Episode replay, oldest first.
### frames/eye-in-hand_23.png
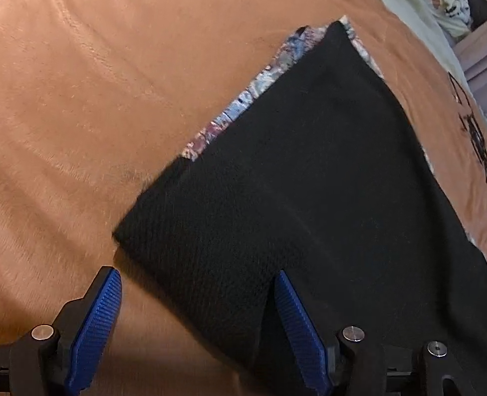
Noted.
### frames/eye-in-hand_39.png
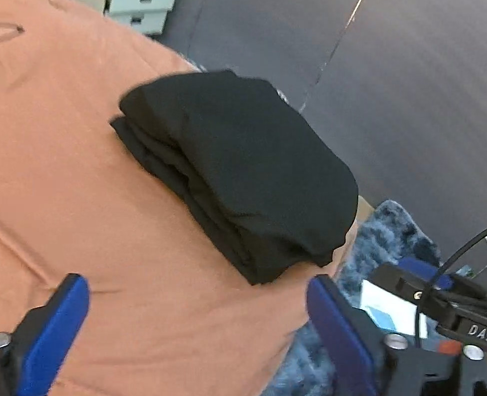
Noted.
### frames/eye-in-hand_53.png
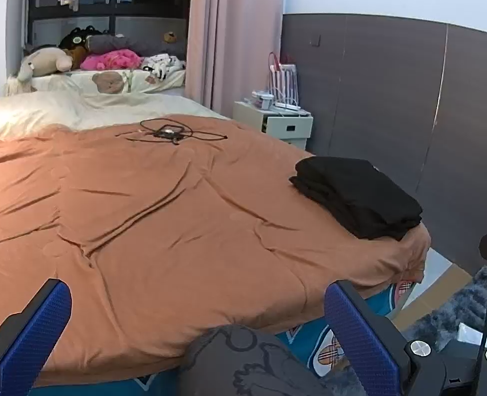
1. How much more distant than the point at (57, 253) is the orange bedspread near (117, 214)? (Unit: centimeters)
approximately 12.8 cm
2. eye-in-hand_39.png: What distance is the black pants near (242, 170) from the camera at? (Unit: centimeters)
approximately 32.9 cm
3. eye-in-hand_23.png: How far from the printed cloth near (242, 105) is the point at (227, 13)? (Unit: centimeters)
approximately 9.0 cm
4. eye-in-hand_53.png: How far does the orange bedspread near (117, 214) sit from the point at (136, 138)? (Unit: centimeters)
approximately 47.4 cm
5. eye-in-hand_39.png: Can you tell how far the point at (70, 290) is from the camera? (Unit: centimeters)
approximately 8.8 cm
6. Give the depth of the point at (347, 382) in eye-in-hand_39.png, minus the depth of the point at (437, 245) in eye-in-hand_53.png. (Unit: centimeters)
-128.3 cm
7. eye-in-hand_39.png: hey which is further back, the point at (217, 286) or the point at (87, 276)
the point at (217, 286)
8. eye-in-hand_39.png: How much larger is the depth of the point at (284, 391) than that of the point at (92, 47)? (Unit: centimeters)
approximately 12.5 cm
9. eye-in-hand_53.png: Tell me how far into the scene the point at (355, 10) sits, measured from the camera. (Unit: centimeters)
approximately 149.4 cm
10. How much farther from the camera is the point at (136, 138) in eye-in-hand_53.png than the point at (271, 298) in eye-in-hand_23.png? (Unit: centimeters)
87.1 cm
